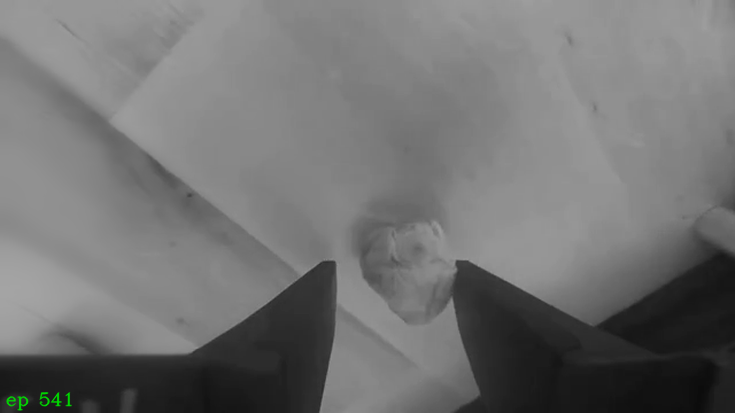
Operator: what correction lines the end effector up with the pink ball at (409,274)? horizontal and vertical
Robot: 0.3 centimetres to the right, then 0.2 centimetres down
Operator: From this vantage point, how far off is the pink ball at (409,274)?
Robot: 11.1 centimetres
